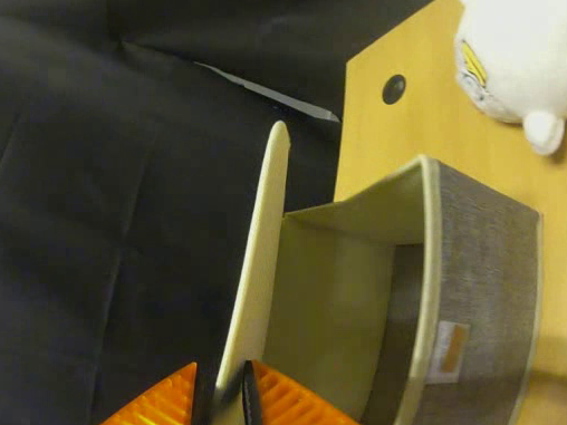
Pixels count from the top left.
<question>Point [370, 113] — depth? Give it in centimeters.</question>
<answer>Approx. 72.1 cm</answer>
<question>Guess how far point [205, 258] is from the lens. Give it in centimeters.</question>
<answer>Approx. 85.2 cm</answer>
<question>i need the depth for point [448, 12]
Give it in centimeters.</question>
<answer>Approx. 49.6 cm</answer>
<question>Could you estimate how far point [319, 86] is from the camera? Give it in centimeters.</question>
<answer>Approx. 88.5 cm</answer>
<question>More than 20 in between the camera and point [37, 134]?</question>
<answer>Yes</answer>
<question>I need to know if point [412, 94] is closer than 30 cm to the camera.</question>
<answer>No</answer>
